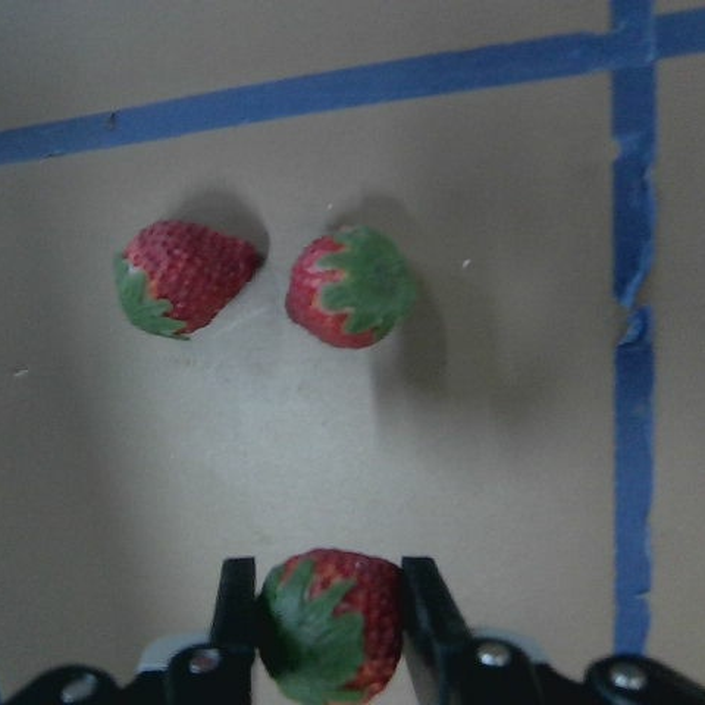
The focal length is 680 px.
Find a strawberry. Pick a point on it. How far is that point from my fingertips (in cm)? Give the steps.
Where the fingertips would meet: pixel (328, 600), depth: about 16.0 cm
Strawberry: pixel (351, 290), depth: about 16.3 cm
Forward = object depth - fingertip depth = 16.3 - 16.0 = 0.3 cm
Right of the fingertips: about 0.6 cm
Down from the fingertips: about -7.3 cm
Straight-line distance = sqrt(forward^2 + right^2 + down^2) = sqrt(0.3^2 + 0.6^2 + (-7.3)^2) = 7.3 cm
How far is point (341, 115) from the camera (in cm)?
18.2
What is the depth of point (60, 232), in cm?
21.4
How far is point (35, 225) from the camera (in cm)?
21.6
